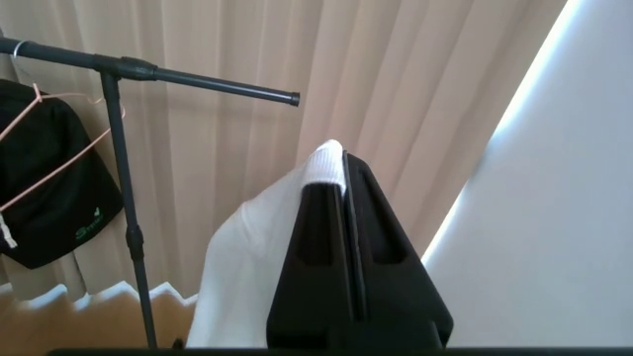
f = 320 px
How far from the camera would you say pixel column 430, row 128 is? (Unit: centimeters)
98.1 cm
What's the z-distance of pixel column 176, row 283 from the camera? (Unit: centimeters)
145.8 cm
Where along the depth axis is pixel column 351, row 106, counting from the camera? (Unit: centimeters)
96.2 cm
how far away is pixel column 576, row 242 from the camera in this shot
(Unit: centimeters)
72.6 cm
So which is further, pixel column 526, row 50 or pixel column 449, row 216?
pixel column 449, row 216
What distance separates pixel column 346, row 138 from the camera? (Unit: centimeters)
103.1 cm
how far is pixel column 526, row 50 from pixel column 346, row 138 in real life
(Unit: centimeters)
53.3 cm
